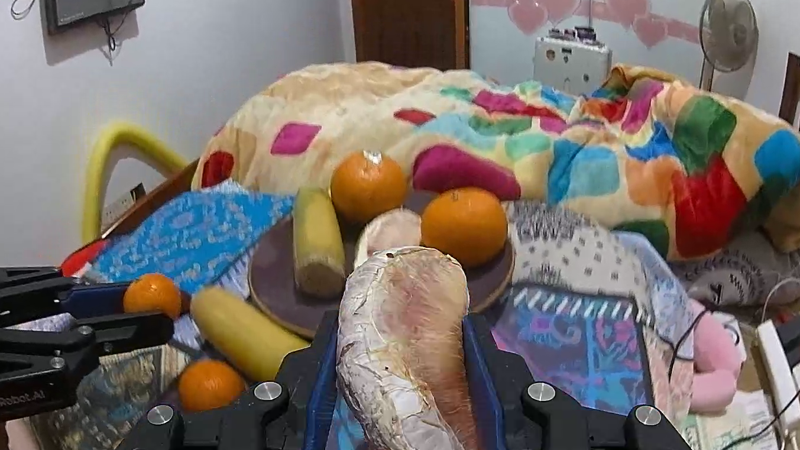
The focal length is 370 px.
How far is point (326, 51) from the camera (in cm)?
241.1
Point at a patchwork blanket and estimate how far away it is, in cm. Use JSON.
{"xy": [675, 163], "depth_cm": 47.2}
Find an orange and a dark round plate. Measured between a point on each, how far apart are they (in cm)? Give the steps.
Orange: pixel (465, 222), depth ≈ 24.5 cm
Dark round plate: pixel (271, 281), depth ≈ 25.1 cm
Gap across the image ≈ 14.3 cm
Depth gap = 25.1 - 24.5 = 0.6 cm
Distance = sqrt(gap across the image^2 + depth gap^2) = sqrt(14.3^2 + 0.6^2) = 14.3 cm
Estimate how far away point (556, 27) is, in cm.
162.0
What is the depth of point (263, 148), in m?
0.673
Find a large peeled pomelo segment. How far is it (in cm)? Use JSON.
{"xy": [402, 377], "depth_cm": 8.8}
